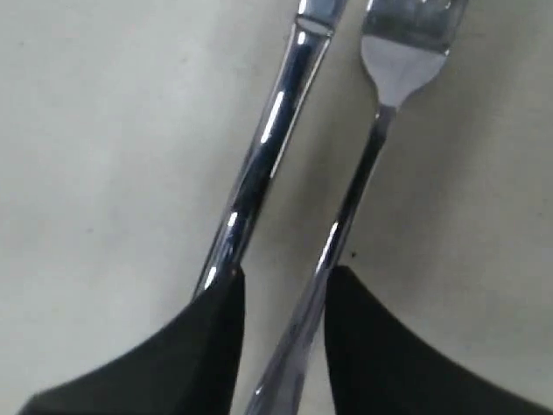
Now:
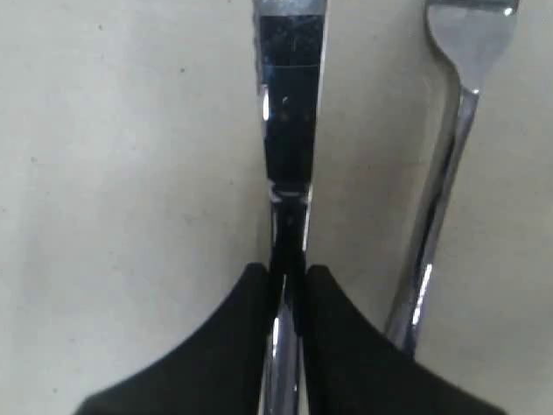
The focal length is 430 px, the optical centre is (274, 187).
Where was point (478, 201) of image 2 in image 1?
[533, 86]
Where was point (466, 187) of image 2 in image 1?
[523, 69]
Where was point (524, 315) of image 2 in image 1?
out of view
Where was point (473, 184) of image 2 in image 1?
[531, 66]
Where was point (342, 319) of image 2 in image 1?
on the gripper
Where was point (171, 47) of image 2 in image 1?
out of view
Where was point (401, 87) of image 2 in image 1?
out of view
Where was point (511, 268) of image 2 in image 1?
out of view
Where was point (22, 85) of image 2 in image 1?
out of view
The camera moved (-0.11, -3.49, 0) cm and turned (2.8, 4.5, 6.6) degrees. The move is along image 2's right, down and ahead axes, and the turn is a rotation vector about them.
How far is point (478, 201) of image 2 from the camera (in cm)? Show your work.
In image 1: (533, 86)
Lens distortion: small
Without the rotation = (533, 86) rotated by (-2.8, -4.5, -6.6) degrees = (475, 86)
Shift in y = 86 - 201 = -115 px
Pixels from centre = 86 - 187 = -101 px
Depth = (focal length * move down - pixels from centre * move ahead) / shift = (430 * (-3.49) - (-101) * 0) / (-115) = (-1500.7 - 0) / (-115) = -1500.7 / (-115) = 13.0 cm
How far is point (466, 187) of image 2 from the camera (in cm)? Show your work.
In image 1: (523, 69)
Lens distortion: small
Without the rotation = (523, 69) rotated by (-2.8, -4.5, -6.6) degrees = (464, 71)
Shift in y = 71 - 187 = -116 px
Pixels from centre = 71 - 187 = -116 px
Depth = (focal length * move down - pixels from centre * move ahead) / shift = (430 * (-3.49) - (-116) * 0) / (-116) = (-1500.7 - 0) / (-116) = -1500.7 / (-116) = 12.9 cm
